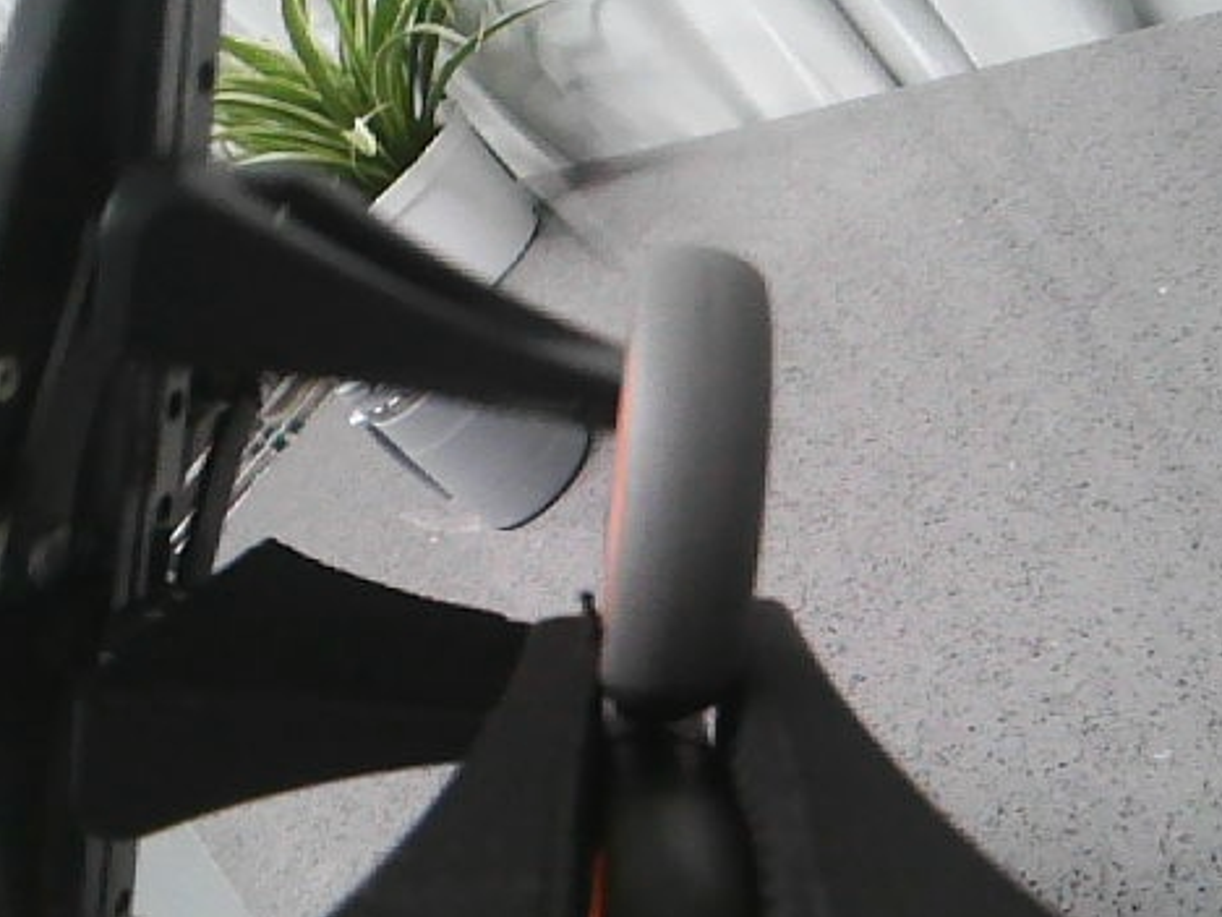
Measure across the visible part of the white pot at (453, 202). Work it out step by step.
Actual span ≈ 12.3 cm
Edges: (415, 163), (520, 254)
Span in pixels = √((520 - 415)² + (254 - 163)²) = 139 px
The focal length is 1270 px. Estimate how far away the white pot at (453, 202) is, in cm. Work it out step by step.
Distance from the camera = focal length × actual span / span in pixels = 1270 × 12.3 / 139 = 112.4 cm
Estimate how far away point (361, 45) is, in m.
1.091
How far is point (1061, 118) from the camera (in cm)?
69.4
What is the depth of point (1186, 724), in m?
0.387
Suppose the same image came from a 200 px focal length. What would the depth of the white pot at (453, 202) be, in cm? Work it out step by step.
Distance from the camera = focal length × actual span / span in pixels = 200 × 12.3 / 139 = 17.7 cm
